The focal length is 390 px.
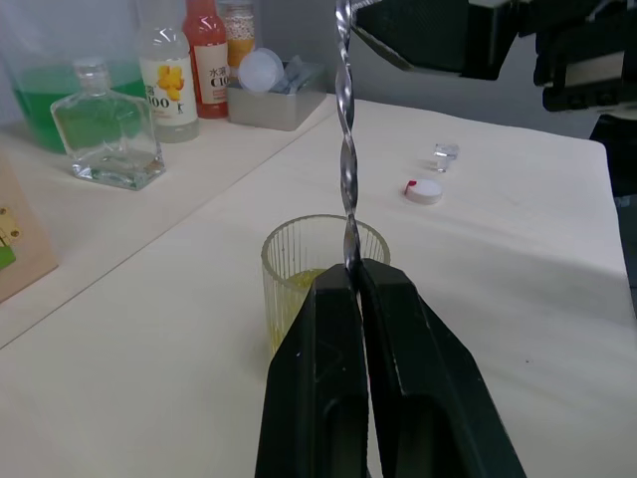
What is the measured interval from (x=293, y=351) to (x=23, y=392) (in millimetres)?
256

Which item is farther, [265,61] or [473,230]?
[265,61]

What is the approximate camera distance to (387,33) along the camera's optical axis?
13.0 centimetres

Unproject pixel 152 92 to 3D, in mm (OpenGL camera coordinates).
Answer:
(-209, 186, -492)

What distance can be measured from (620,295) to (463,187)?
0.191 metres

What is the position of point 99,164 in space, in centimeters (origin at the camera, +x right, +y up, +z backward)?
(-23.7, 8.1, -42.1)

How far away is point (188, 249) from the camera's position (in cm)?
35.3

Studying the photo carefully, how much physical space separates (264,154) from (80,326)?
307 mm

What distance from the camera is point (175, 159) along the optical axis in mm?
496

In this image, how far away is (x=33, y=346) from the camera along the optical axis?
0.266 m

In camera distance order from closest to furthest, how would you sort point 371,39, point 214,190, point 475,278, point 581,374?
point 371,39 → point 581,374 → point 475,278 → point 214,190

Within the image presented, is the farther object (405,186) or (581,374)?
(405,186)

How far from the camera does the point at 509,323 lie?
290mm

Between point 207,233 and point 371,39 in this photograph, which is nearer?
point 371,39

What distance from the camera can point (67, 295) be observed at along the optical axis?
30.4cm

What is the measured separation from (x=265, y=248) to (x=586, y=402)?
21.6cm

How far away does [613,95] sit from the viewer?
0.421 ft

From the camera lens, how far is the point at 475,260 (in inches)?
13.72

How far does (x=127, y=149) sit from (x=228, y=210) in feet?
0.399

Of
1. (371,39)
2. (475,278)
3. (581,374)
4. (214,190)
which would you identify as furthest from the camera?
(214,190)

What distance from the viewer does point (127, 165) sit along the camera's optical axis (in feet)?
1.361

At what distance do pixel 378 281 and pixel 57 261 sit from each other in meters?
0.339

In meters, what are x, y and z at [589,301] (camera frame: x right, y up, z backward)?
(0.217, -0.049, -0.312)
